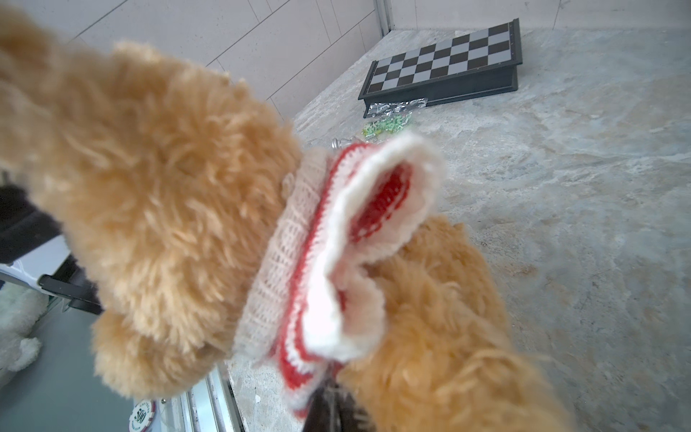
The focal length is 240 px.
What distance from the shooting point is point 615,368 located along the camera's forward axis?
185 millimetres

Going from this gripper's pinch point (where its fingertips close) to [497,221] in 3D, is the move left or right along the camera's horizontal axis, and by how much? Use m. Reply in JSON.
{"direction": "right", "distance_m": 0.189}

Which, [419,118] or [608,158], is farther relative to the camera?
[419,118]

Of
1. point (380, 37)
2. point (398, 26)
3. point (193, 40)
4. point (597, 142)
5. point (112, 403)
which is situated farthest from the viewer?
point (380, 37)

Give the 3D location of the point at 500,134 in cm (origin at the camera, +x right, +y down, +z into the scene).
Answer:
(23.3, -12.7, 33.7)

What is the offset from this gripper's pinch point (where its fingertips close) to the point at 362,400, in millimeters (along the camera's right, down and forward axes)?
(10, -5, -24)

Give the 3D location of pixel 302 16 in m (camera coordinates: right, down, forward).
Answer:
(-0.072, -0.482, 0.579)

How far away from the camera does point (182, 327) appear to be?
69mm

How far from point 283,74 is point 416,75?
1.161 feet

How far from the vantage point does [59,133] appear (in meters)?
0.05

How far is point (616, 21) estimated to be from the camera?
37.0cm

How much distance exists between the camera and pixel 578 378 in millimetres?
189

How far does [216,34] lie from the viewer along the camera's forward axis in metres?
0.51

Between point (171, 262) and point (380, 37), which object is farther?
point (380, 37)

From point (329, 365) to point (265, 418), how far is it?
9.86 inches

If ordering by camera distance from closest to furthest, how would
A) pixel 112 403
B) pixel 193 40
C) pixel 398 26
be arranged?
pixel 112 403 → pixel 193 40 → pixel 398 26

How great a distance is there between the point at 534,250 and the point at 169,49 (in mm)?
682

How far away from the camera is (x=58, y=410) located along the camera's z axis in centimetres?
38.4

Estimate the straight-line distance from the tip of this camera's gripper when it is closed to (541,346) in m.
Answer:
0.22

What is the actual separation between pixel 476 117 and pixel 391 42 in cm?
37.4

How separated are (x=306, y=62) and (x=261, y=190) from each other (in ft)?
2.28

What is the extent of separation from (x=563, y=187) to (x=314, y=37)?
0.62 meters

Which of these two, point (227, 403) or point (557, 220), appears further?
point (227, 403)

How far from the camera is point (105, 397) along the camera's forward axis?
360mm

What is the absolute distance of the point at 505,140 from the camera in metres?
0.33

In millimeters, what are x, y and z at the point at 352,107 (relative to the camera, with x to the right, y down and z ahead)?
(42, -249, 520)

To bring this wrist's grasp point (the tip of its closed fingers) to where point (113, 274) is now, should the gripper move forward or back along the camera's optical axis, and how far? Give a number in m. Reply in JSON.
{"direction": "back", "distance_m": 0.028}
